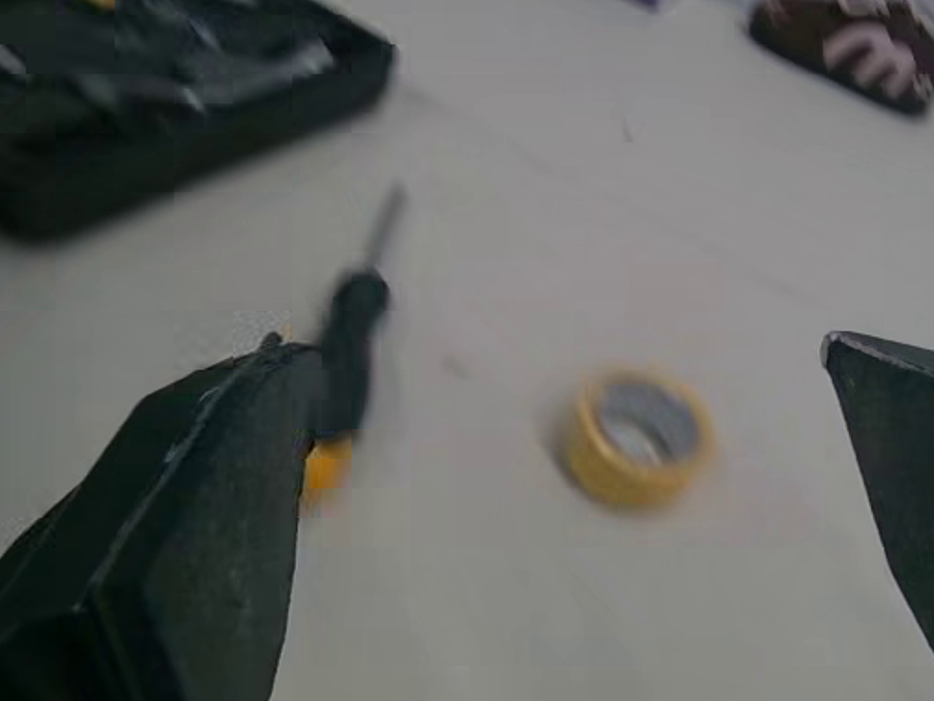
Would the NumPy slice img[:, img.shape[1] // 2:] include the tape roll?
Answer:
yes
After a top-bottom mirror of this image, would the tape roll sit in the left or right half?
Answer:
right
